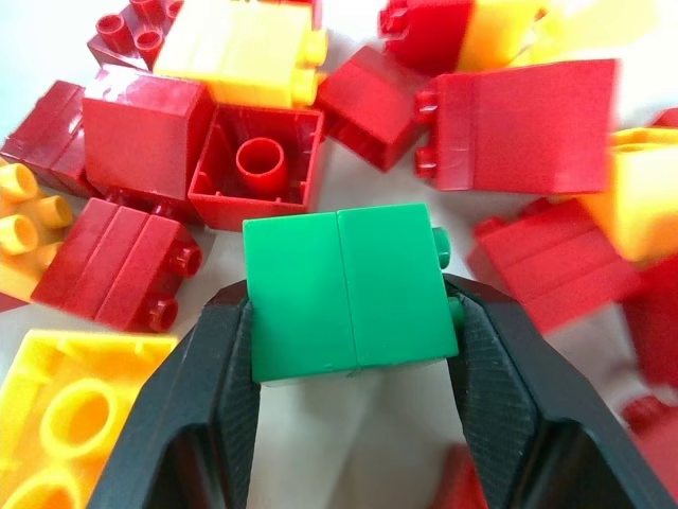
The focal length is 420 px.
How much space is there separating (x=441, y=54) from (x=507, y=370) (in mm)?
105

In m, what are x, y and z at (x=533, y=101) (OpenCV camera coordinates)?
(0.049, -0.037, 0.101)

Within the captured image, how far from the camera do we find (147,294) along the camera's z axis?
0.103 metres

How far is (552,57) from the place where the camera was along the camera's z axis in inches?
5.38

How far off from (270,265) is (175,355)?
1.00 inches

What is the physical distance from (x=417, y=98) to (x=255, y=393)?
0.086 meters

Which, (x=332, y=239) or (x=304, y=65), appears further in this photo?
(x=304, y=65)

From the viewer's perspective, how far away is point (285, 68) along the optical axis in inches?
4.40

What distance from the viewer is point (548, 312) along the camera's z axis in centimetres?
9.8

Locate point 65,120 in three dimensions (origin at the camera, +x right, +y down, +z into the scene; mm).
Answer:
(-80, -40, 124)

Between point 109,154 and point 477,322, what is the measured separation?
0.331 feet

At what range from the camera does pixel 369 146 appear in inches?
5.23

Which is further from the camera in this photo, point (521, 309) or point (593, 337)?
point (593, 337)

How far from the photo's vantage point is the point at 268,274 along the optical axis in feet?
0.273

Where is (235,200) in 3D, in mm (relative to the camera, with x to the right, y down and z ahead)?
(-25, -13, 107)

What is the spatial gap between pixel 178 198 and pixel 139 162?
14 millimetres

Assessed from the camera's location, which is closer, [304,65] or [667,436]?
[667,436]

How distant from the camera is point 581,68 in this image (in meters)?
0.096

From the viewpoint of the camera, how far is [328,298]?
0.081 metres

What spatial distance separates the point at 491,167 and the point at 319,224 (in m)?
0.050

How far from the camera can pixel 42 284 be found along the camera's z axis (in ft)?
0.339
